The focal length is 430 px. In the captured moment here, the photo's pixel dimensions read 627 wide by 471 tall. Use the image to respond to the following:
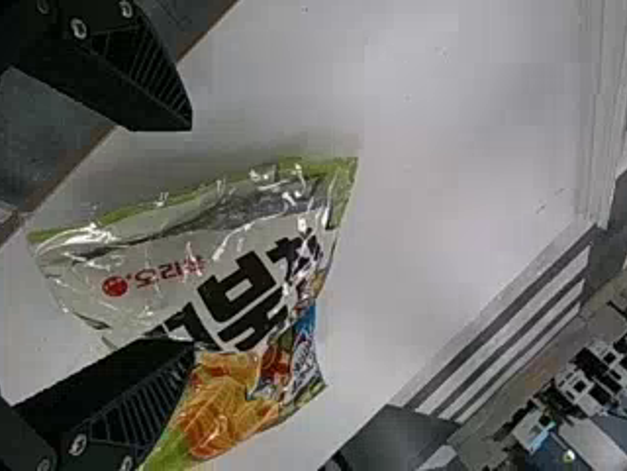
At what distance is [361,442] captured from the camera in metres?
3.528

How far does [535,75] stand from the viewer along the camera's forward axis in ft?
1.146

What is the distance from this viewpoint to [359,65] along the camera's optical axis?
24.9 cm

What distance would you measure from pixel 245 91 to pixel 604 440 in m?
14.431

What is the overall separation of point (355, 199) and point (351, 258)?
0.066m

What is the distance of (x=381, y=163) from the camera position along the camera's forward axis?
0.314 metres

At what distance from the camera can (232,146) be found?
23.9 cm

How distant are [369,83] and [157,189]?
0.139 metres

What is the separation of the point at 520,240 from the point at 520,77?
29.0cm

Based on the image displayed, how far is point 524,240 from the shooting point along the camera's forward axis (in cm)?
57.3

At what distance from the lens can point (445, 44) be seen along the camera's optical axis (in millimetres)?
275

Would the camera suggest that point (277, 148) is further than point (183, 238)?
Yes

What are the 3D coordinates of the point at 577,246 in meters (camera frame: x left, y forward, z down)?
(-2.305, 3.534, 0.095)

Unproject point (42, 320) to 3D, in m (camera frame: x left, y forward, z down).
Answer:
(0.146, 0.242, 0.046)

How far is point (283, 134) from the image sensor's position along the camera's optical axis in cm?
25.2

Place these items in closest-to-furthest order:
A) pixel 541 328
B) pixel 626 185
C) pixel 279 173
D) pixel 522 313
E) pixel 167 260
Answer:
pixel 167 260
pixel 279 173
pixel 626 185
pixel 522 313
pixel 541 328

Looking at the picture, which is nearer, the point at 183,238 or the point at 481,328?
the point at 183,238

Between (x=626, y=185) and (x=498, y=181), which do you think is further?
(x=626, y=185)

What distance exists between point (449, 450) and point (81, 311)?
7538mm

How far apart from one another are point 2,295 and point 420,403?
4056 mm

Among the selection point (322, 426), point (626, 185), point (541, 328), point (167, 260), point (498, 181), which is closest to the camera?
point (167, 260)

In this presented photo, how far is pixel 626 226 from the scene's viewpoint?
4076mm

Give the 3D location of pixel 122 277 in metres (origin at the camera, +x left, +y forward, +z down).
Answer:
(0.089, 0.206, 0.020)
